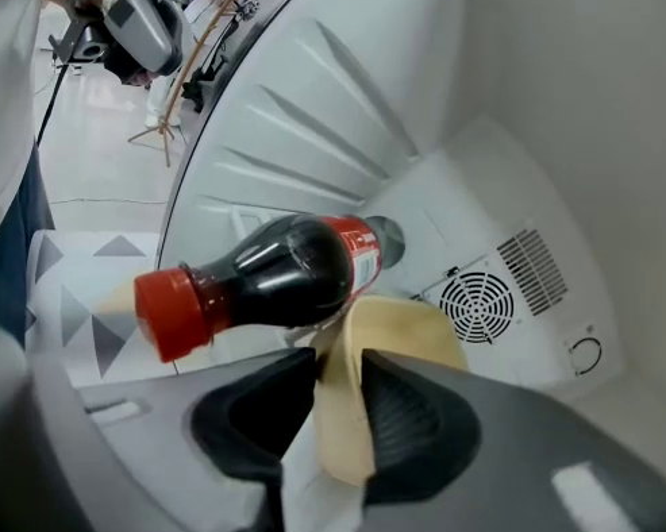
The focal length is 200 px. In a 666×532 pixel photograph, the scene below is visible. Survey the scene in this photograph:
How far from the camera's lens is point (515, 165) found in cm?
14.9

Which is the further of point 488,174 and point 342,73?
point 488,174

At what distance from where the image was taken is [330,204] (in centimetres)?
20.9

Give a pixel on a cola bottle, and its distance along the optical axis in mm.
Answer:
[276,272], 78 mm

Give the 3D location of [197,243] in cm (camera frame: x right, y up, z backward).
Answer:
(-11.9, 1.8, -16.0)

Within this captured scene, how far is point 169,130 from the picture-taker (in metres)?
1.302

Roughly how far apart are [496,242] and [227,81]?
259 mm

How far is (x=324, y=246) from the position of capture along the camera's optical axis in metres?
0.092

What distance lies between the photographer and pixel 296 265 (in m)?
0.082

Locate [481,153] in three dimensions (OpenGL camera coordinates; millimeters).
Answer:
(159, 117, -166)

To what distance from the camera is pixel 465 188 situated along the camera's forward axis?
0.186 metres

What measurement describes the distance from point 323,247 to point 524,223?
0.702 ft

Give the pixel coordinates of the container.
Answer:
(401, 328)

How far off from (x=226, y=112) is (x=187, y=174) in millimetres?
52

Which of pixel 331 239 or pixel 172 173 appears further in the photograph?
pixel 172 173

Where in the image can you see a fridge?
(541, 65)

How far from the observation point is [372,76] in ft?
0.290

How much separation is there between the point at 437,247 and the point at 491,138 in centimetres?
13.5

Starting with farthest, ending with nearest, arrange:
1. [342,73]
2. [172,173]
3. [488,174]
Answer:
[172,173], [488,174], [342,73]

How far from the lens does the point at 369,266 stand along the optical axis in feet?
0.402
